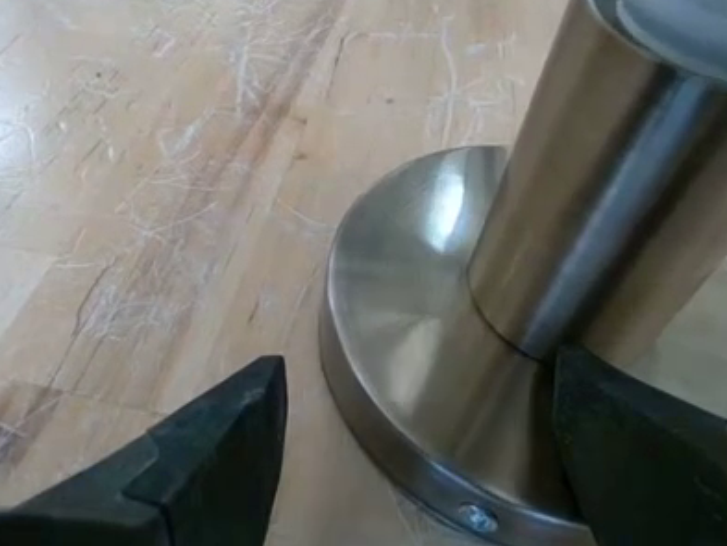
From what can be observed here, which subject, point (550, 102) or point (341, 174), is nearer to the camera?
point (550, 102)

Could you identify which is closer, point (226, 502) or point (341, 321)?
point (226, 502)

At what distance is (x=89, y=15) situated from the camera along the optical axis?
19.7 centimetres

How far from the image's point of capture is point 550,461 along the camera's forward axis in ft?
0.325

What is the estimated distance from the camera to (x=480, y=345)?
0.112m

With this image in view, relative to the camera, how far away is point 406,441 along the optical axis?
0.099m

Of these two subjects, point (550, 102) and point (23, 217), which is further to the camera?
point (23, 217)

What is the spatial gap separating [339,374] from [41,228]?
0.078 meters

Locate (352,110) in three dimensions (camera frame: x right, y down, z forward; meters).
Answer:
(-0.003, -0.047, 0.178)

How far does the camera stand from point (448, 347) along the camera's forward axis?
0.111m

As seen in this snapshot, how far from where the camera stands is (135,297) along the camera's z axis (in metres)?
0.126

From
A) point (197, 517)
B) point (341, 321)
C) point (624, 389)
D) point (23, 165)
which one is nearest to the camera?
point (197, 517)

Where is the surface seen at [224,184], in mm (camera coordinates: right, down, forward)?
(-35, -22, 152)

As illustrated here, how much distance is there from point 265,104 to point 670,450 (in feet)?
0.464

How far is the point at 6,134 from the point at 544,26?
0.602 feet

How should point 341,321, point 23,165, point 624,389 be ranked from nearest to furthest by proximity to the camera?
1. point 624,389
2. point 341,321
3. point 23,165

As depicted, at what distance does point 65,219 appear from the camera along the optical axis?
0.454ft

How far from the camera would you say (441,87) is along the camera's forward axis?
19.2 centimetres

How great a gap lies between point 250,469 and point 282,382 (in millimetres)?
21

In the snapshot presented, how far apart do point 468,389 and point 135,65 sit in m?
0.142

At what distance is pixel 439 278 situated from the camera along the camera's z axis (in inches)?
4.77

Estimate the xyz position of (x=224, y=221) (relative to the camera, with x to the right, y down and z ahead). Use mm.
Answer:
(-33, -12, 143)

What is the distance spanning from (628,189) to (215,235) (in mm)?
90
